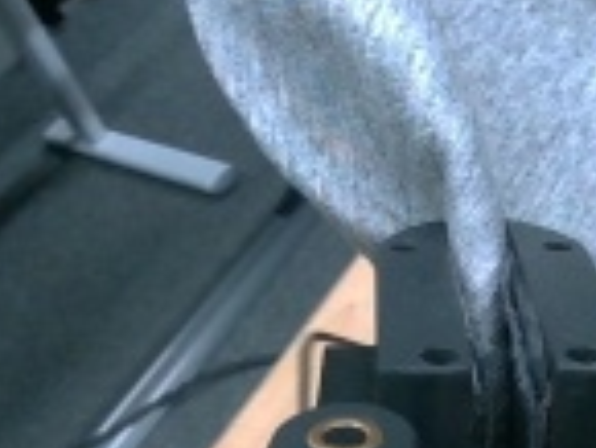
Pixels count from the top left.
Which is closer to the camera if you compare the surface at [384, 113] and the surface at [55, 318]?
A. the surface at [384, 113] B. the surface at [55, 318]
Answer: A
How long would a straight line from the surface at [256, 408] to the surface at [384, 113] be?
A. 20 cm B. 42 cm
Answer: B
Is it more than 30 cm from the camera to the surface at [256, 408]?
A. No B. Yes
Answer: B
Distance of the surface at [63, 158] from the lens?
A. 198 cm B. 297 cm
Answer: A
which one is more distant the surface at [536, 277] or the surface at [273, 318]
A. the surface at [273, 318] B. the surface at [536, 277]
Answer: A
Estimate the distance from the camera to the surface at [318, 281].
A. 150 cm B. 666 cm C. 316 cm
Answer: A
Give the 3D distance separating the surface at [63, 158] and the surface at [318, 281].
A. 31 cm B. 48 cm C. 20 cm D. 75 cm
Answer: D
